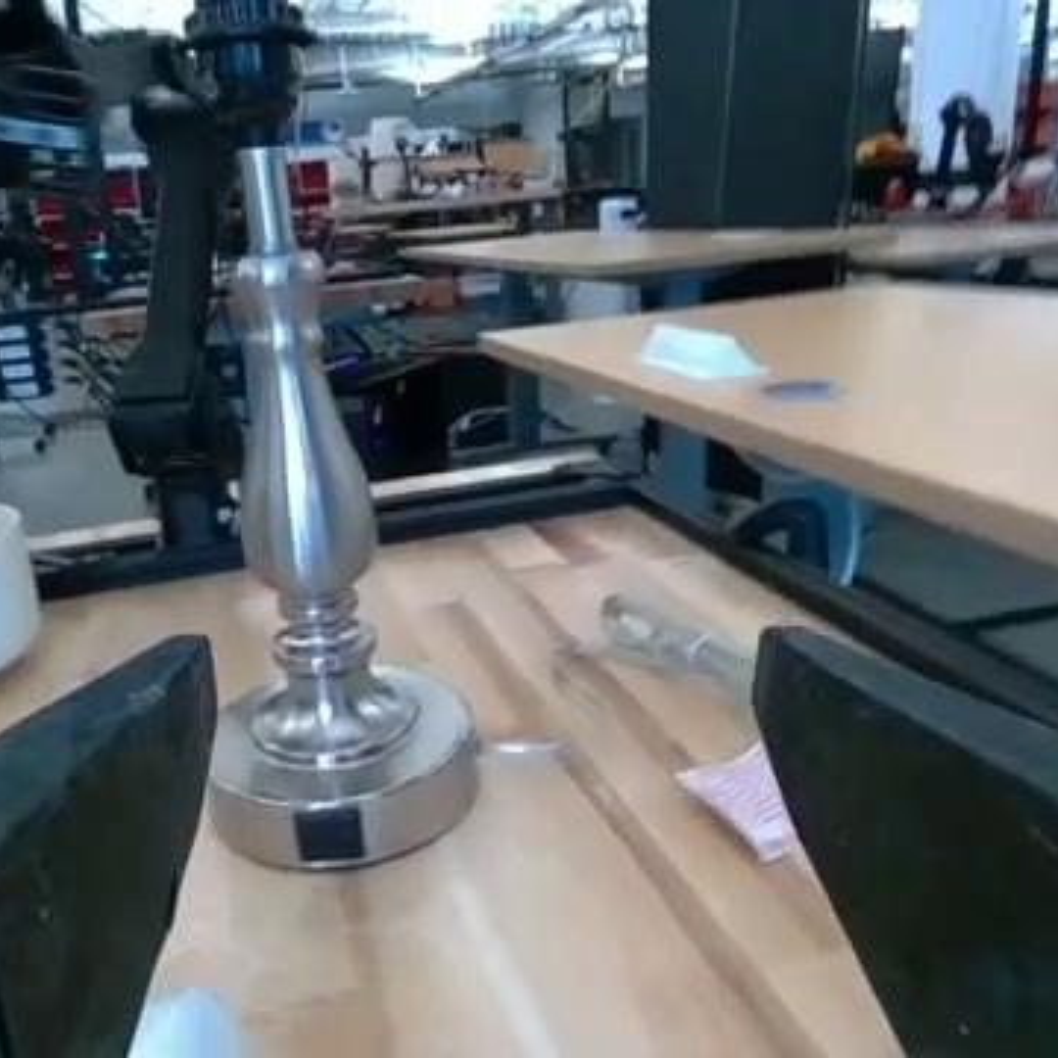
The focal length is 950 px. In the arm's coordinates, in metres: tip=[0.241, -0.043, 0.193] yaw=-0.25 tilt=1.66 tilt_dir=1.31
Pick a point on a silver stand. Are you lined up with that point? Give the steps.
Silver stand: at (342, 762)
Where the gripper would land, going straight down: below the image
Gap right in the image ≈ -0.050 m
Gap up in the image ≈ 0.263 m
Image right, in the arm's axes = (cos(yaw), sin(yaw)) = (cos(-0.25), sin(-0.25)) = (0.969, -0.247)
Image up, in the arm's axes = (-sin(yaw), cos(yaw)) = (0.247, 0.969)
Move = gap right × image right + gap up × image up = -0.050 × (0.969, -0.247) + 0.263 × (0.247, 0.969) = (0.017, 0.267) m
Goal = tip + move = (0.241, -0.043) + (0.017, 0.267) = (0.258, 0.224) m
Distance to move = √(0.017² + 0.267²) = 0.268 m
Lined up (within 0.02 m)? 0.268 ≥ 0.02, so no
